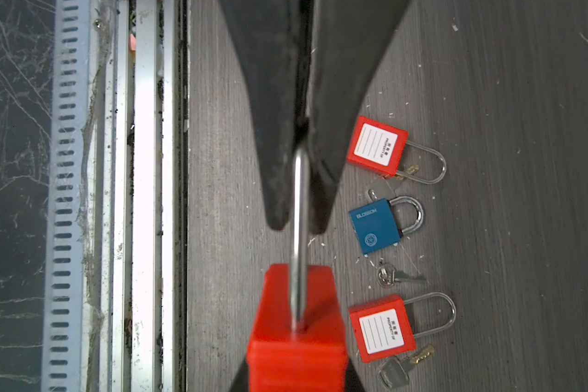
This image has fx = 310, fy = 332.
In the camera image, which side of the blue padlock @ (375, 229), left or right, is the one nearer the gripper?
Answer: left
On a mirror-reversed display of this view, which side of the small silver key @ (397, 276) would the red padlock @ (297, 366) show up on, right or left?
Answer: right
